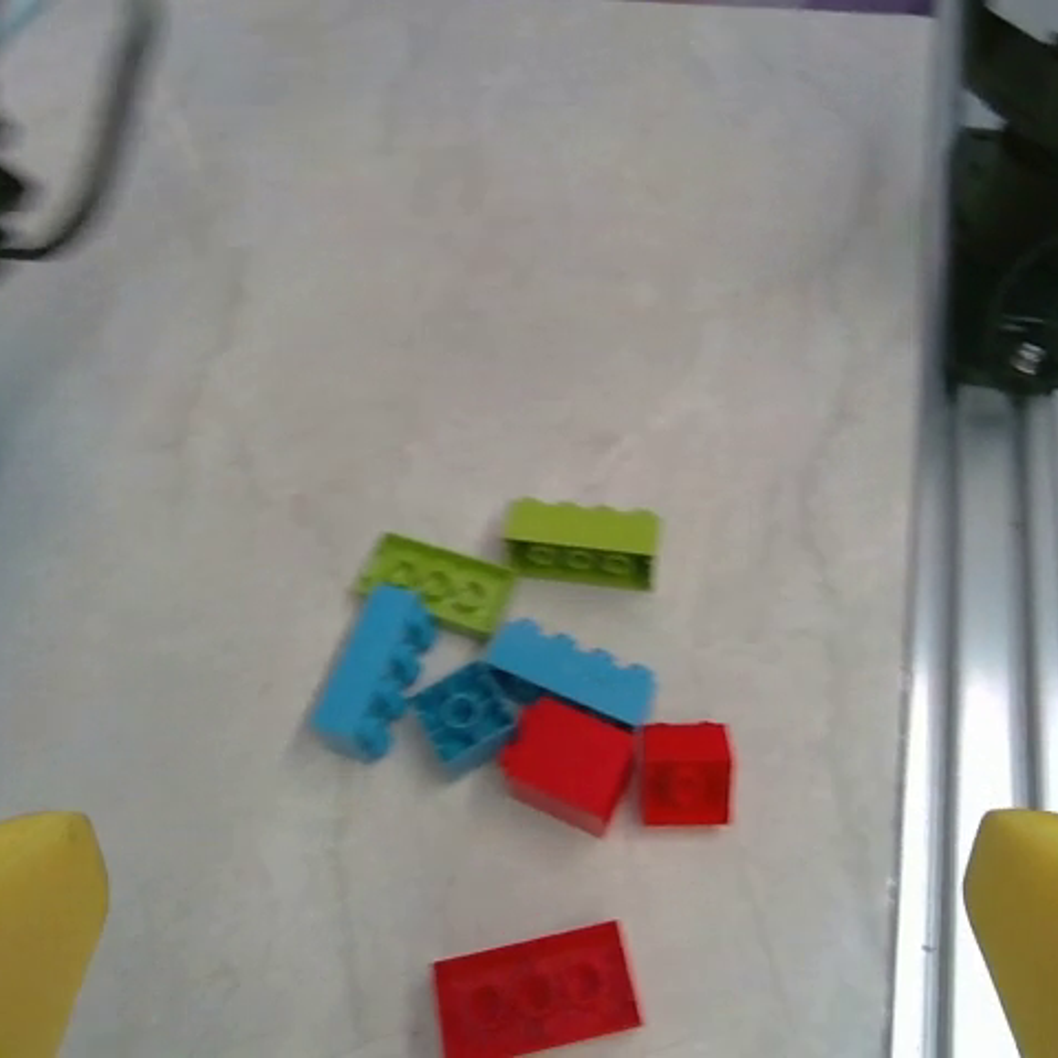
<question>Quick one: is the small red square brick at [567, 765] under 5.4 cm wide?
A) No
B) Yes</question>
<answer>B</answer>
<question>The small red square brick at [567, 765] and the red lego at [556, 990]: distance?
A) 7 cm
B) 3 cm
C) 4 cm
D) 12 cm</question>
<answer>A</answer>
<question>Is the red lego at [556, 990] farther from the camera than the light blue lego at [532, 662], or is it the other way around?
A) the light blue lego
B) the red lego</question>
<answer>A</answer>
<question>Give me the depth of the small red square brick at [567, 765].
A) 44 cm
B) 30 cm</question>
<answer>B</answer>
